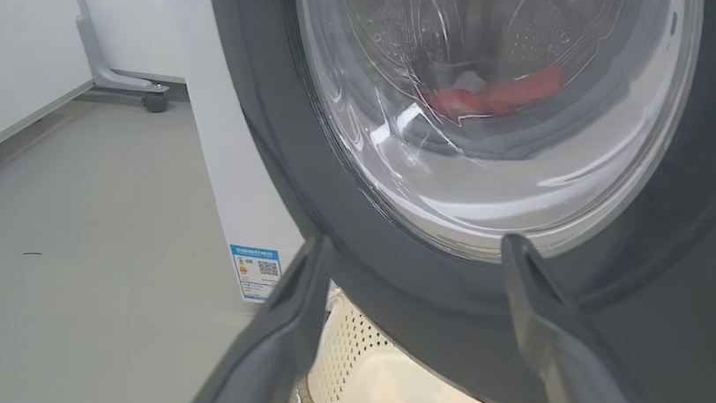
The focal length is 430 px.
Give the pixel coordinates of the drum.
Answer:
(541, 35)

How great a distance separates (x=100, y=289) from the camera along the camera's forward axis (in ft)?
1.850

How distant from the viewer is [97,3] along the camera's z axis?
3.274 ft

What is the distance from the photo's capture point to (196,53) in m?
0.428

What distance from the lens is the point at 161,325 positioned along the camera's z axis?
0.539 m

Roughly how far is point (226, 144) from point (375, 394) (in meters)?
0.330

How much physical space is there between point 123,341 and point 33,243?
203 mm

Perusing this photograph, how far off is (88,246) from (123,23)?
0.629 metres

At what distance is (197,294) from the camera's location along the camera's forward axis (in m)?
0.578

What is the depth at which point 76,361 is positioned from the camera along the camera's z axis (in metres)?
0.495

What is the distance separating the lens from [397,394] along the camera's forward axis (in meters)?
0.503

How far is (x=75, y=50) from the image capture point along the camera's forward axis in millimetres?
1017

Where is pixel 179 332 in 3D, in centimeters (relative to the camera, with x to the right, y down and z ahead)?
(-21.0, 15.6, 53.6)

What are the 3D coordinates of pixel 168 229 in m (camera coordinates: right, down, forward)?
(-0.267, 0.040, 0.647)
